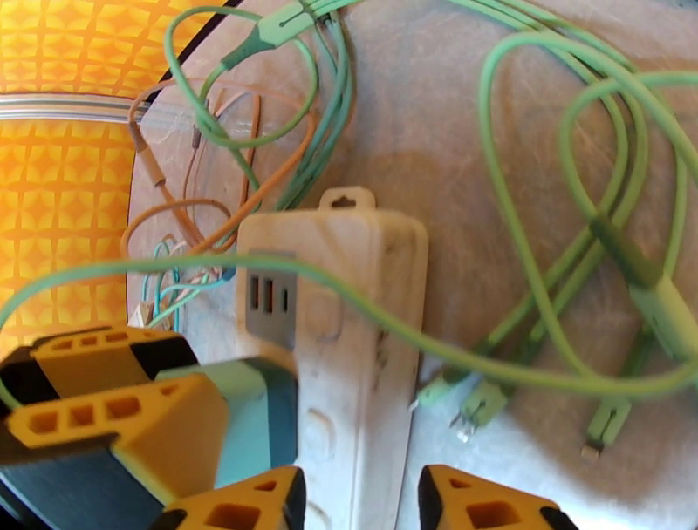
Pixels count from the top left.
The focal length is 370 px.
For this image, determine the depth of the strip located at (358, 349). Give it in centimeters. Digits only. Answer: 10.3
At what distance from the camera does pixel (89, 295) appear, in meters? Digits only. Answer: 0.468
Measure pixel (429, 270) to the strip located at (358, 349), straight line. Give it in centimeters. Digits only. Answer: 3.7
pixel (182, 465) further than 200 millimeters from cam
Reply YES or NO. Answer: NO
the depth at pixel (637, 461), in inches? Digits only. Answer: 2.8
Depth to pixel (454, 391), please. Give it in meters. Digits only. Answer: 0.115
